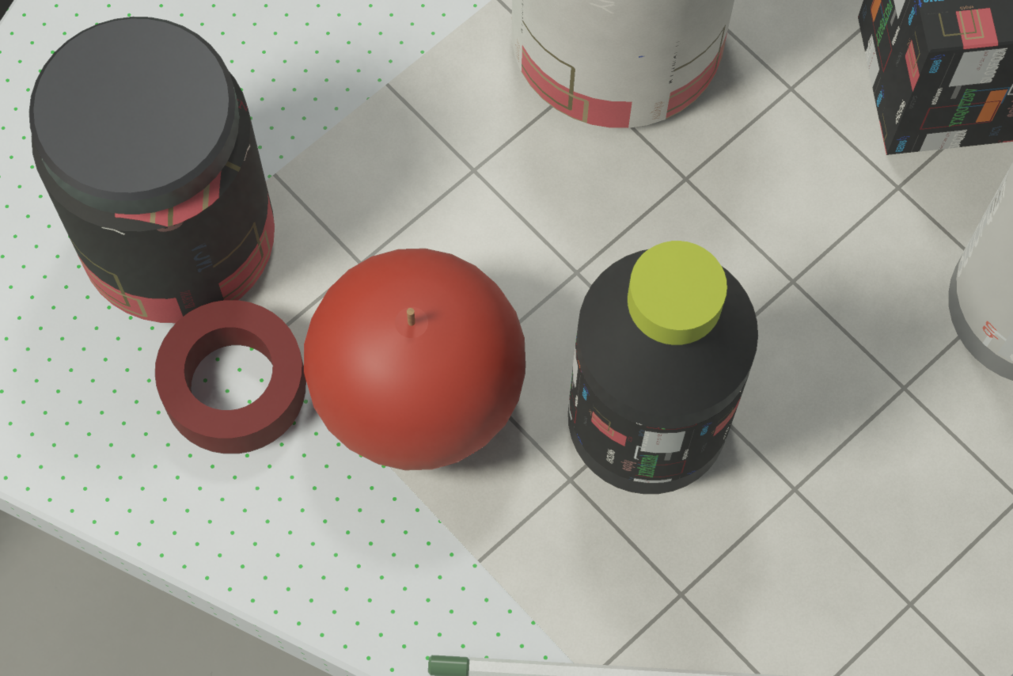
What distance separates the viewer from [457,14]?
81.5 centimetres

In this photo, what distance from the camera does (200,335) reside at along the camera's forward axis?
0.744 meters

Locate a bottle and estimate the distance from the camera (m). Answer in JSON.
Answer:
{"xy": [659, 367], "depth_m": 0.649}

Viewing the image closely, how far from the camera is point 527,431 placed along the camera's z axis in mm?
752

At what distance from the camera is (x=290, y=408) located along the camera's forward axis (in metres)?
0.738

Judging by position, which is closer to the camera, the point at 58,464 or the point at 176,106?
the point at 176,106

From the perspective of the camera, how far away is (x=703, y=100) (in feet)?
2.628

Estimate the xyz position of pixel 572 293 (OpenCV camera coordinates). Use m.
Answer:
(0.025, -0.017, 0.772)

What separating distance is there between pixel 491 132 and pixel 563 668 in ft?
0.699

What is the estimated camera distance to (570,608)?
28.70 inches

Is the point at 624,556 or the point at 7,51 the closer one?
the point at 624,556

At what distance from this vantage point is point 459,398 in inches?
27.20

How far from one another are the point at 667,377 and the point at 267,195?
0.181 m

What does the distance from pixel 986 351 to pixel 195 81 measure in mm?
303

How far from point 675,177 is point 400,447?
0.554ft

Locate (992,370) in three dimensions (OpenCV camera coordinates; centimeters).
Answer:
(18.1, 1.2, 76.1)

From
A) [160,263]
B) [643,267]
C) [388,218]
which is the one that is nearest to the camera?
[643,267]

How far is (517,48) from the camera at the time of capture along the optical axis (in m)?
0.790
